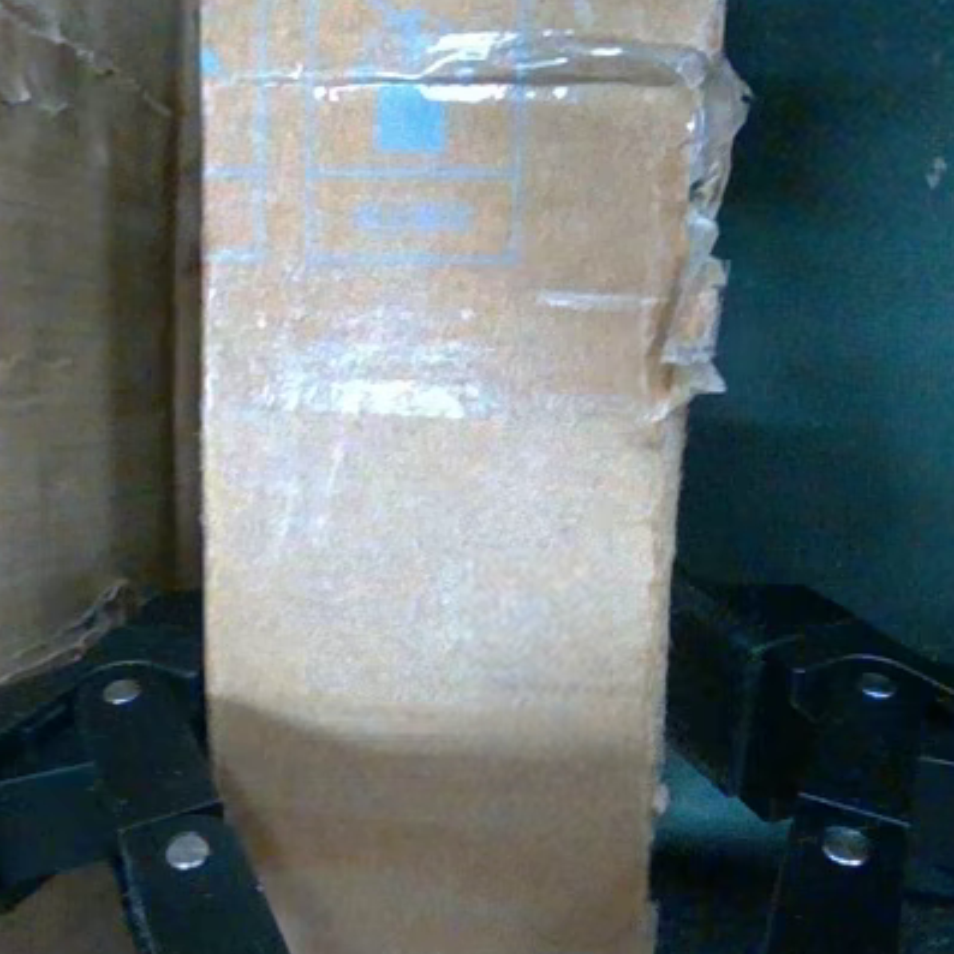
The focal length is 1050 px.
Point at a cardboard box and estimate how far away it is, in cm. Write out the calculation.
Pixel: (440, 532)
Edge pixels: (200, 468), (678, 468)
Span in the image = 678 − 200 = 478 px
Real span ≈ 5.4 cm
Distance = focal length × real span ÷ span in the image = 1050 × 5.4 ÷ 478 = 11.9 cm
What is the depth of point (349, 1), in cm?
11.0
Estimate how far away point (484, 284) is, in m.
0.113
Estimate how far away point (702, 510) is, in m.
0.217
